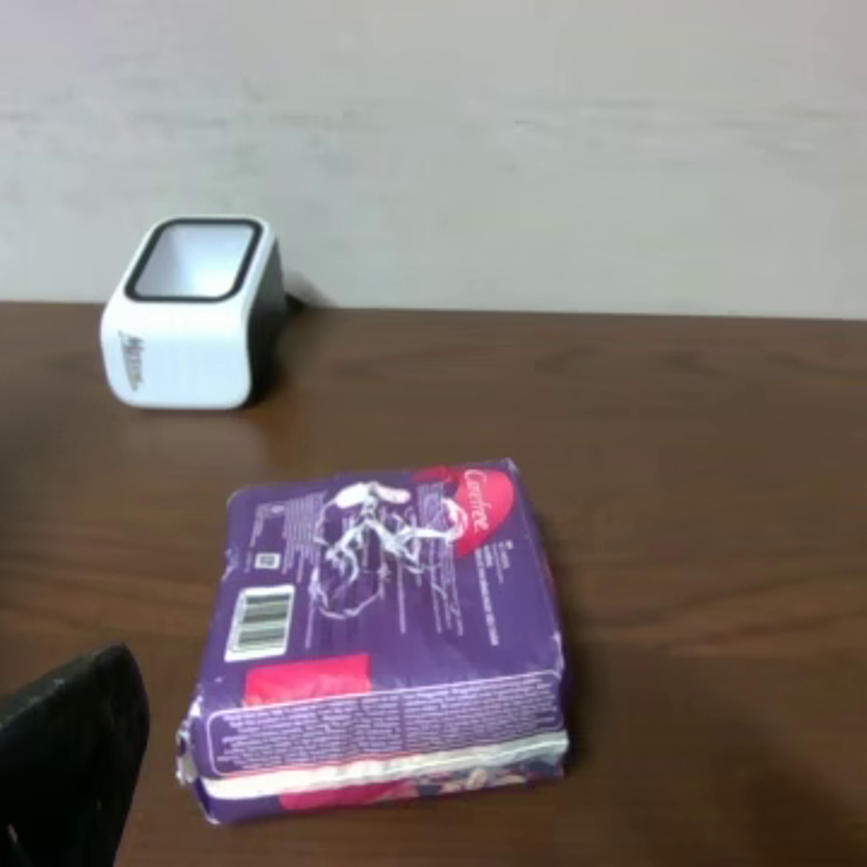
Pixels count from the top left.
**Depth of the purple pack from the viewer (cm)?**
22.5 centimeters

**How wide is the purple pack, so I know how far to open the claw (cm)?**
10.6 centimeters

